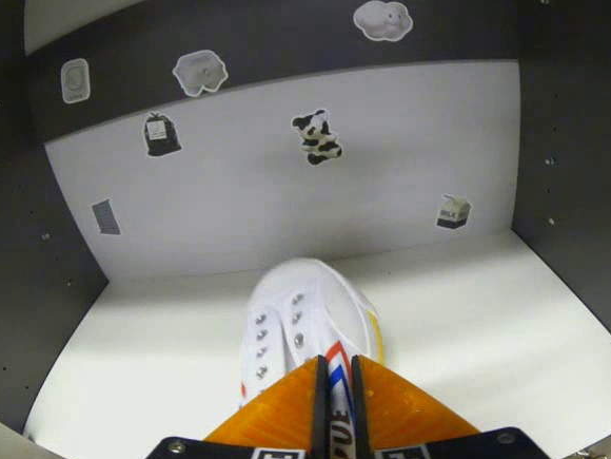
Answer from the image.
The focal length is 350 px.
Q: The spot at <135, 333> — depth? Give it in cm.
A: Roughly 29.6 centimeters.
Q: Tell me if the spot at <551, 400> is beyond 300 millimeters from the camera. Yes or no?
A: no
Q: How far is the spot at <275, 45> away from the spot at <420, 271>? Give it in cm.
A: Best guess: 27.4 centimeters.
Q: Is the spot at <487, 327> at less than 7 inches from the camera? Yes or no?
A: no
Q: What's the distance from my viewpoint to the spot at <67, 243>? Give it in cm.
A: The camera is 30.7 centimeters from the spot at <67, 243>.
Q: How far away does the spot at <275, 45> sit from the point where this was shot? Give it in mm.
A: About 232 millimeters from the camera.
